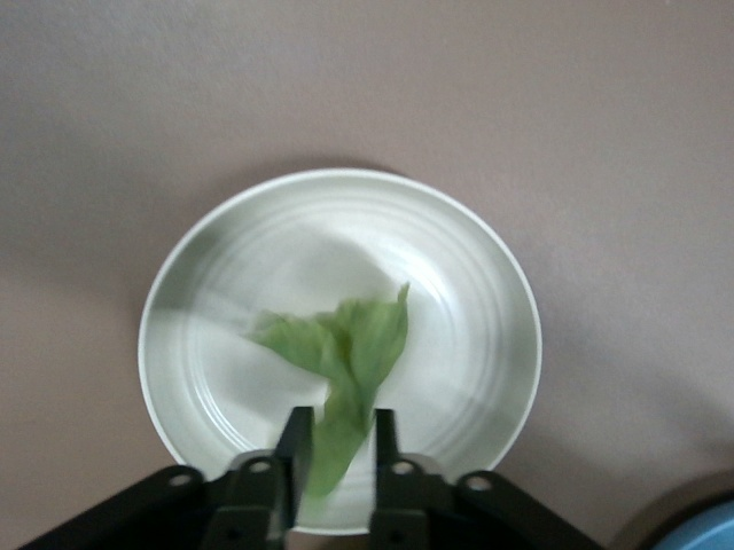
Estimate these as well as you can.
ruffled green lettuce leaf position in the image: (343, 355)
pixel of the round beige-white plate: (482, 288)
